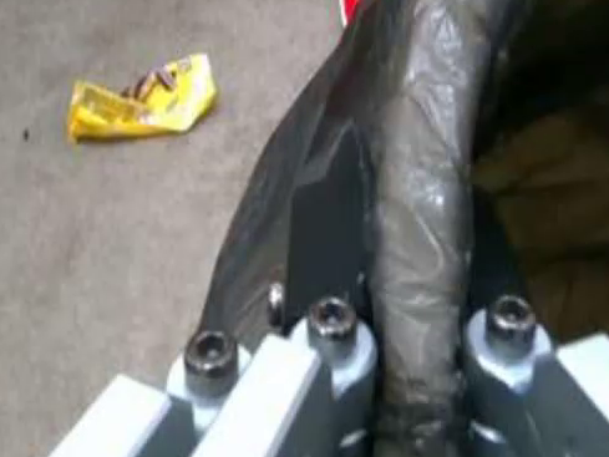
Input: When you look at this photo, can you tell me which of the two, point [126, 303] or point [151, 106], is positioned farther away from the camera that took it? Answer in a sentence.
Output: Of point [126, 303] and point [151, 106], the one with the larger depth is point [151, 106].
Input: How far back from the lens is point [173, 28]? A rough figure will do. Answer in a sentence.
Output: The scene depth at point [173, 28] is 36 inches.
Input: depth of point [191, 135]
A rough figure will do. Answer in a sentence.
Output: Point [191, 135] has a depth from the camera of 31 inches.
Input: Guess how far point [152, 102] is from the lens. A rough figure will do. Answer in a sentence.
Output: The distance from the camera to point [152, 102] is 31 inches.
